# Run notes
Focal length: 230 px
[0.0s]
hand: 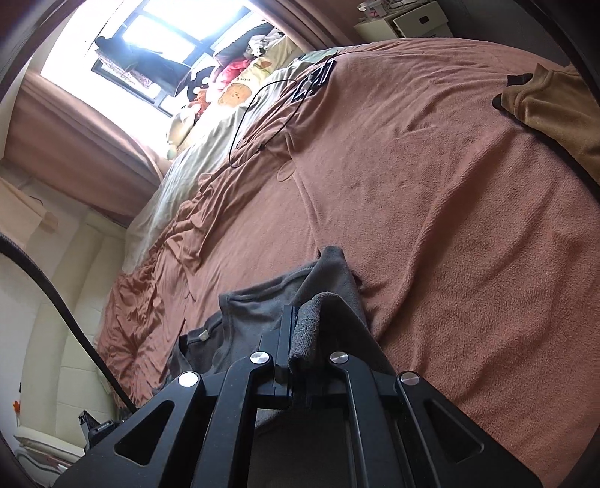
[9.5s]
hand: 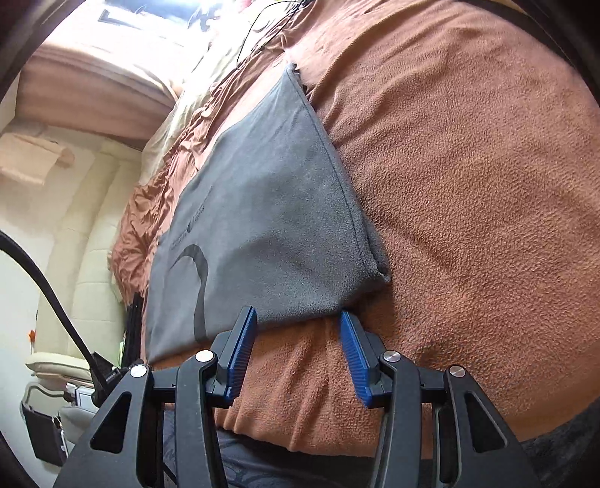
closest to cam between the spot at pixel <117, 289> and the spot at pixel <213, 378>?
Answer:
Closer: the spot at pixel <213, 378>
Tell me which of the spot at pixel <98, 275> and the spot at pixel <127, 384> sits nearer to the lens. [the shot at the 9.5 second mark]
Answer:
The spot at pixel <127, 384> is the nearer one.
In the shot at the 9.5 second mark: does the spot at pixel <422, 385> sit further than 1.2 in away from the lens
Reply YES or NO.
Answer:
YES
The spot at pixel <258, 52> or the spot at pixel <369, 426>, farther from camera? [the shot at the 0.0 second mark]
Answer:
The spot at pixel <258, 52>, it's more distant.
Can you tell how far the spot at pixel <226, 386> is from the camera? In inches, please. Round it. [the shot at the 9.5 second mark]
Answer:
I'd estimate 3 in.
